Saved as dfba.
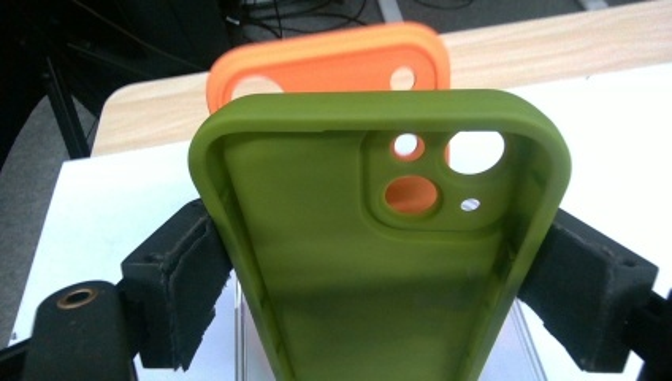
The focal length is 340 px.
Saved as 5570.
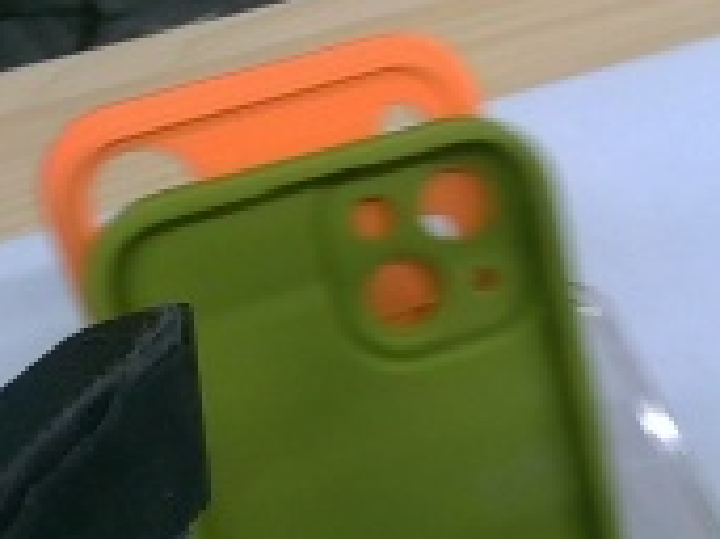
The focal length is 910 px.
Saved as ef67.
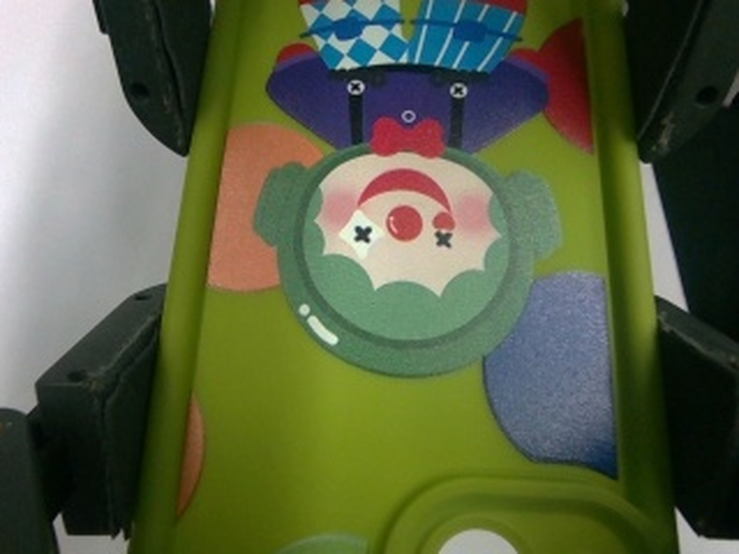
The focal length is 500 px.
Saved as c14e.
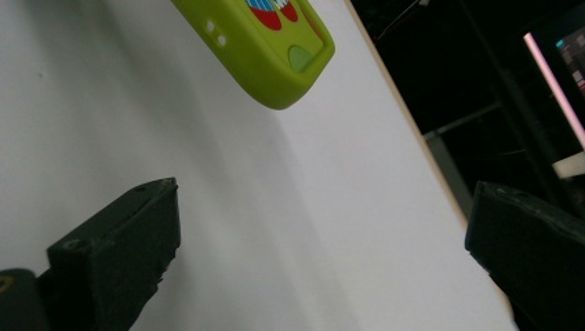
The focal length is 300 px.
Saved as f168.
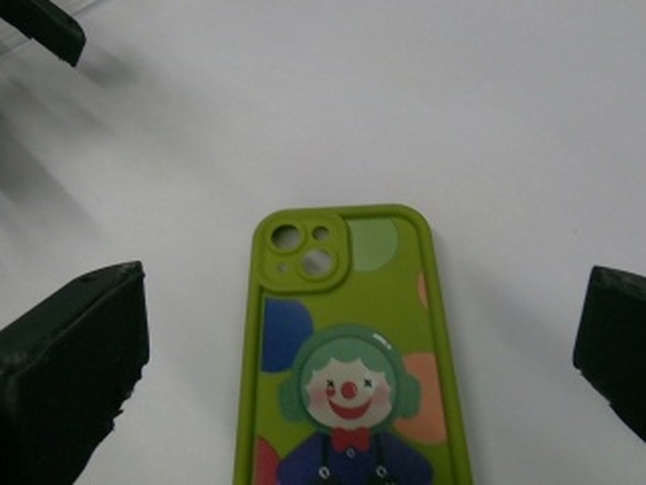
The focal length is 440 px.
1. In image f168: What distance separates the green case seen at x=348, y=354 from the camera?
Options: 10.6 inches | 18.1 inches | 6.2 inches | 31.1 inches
6.2 inches
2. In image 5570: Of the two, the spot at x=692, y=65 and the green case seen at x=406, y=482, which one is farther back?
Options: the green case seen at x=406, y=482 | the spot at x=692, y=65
the spot at x=692, y=65
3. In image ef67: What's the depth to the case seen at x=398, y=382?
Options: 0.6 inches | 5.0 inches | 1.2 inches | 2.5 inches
2.5 inches
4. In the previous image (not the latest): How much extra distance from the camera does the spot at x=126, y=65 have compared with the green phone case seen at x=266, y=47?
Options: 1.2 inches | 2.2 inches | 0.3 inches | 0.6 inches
2.2 inches
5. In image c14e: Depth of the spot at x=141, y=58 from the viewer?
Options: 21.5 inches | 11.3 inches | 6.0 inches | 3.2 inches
6.0 inches
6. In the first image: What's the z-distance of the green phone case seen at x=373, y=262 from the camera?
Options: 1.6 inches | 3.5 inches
3.5 inches
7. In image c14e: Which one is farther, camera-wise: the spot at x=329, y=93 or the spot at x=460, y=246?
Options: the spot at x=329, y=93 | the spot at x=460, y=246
the spot at x=460, y=246
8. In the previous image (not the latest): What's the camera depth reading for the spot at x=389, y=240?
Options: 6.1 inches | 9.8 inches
9.8 inches
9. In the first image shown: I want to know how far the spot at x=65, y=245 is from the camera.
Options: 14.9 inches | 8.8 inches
8.8 inches
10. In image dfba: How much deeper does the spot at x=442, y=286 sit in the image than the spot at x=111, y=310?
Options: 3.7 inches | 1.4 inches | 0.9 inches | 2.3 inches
1.4 inches
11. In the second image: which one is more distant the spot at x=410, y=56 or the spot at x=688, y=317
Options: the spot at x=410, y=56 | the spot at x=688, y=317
the spot at x=688, y=317
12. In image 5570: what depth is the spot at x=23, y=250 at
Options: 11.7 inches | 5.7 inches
11.7 inches
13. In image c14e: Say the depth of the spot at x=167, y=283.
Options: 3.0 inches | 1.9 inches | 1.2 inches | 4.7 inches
4.7 inches
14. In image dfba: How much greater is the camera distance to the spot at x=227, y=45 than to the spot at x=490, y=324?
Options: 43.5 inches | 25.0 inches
43.5 inches
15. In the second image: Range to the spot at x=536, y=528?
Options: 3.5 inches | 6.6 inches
6.6 inches
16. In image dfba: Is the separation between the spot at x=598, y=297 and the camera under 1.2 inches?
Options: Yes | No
No
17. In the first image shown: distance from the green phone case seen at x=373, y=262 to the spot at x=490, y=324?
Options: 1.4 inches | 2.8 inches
1.4 inches
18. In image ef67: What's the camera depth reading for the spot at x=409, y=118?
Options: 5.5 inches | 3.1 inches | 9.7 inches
3.1 inches
